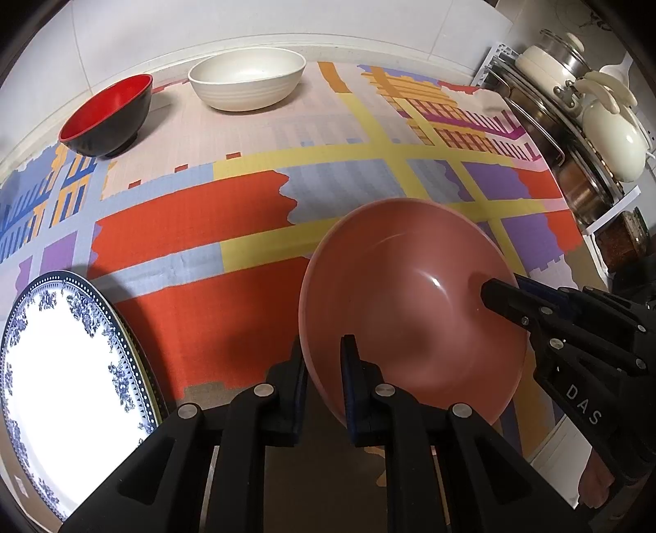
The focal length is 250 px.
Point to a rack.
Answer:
(574, 135)

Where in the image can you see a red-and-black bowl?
(109, 119)

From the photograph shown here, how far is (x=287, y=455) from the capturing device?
11.9cm

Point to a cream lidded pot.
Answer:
[613,135]

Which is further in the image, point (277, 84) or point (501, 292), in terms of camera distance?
point (277, 84)

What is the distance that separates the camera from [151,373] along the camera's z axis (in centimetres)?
11.1

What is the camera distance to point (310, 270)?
0.104 metres

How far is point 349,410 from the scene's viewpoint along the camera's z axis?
0.233 feet

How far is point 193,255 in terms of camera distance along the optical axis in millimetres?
156

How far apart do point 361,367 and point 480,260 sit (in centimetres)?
10.3

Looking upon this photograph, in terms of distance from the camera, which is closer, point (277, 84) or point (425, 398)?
point (425, 398)

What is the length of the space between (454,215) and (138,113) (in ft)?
0.941

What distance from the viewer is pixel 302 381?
0.270ft

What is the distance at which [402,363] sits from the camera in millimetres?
141

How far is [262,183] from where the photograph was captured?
0.186m

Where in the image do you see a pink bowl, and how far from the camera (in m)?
(414, 304), 0.150 m

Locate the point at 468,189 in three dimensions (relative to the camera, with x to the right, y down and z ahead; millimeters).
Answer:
(155, -96, 228)

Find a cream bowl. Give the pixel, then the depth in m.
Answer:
[248,84], 0.169 m

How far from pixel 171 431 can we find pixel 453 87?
1.989ft

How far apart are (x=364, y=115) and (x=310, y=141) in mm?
91

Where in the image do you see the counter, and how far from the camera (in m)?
(189, 217), 0.166 m

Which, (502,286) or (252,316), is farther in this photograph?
(252,316)

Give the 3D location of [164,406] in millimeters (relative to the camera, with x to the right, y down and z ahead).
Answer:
(-92, 73, 108)
